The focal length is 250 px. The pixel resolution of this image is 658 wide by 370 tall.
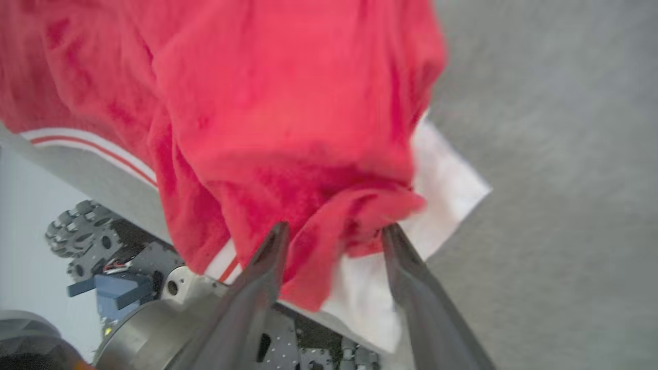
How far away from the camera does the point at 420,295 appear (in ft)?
0.239

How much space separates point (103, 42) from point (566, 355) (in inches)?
12.61

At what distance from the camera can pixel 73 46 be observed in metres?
0.149

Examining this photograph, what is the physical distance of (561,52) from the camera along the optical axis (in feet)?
0.341

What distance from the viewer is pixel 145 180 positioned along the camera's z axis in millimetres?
169

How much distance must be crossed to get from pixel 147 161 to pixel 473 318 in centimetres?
21.2

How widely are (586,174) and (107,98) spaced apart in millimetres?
262

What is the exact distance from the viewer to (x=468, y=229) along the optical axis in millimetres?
129

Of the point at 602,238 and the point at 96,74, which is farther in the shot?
the point at 96,74

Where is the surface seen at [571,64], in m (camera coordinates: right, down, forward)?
(0.105, -0.052, 0.104)

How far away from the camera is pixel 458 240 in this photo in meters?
0.131

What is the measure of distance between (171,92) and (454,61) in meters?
0.135

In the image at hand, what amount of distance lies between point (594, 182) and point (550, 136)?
2.9cm

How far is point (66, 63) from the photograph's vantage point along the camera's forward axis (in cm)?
15.0

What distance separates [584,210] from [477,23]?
3.90 inches

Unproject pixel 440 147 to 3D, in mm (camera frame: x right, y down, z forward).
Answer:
(53, -17, 118)

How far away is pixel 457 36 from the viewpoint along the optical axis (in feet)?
0.368

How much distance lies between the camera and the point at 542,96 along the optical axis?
0.356ft

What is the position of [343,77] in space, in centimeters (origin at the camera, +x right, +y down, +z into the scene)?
(0.7, -4.7, 11.2)
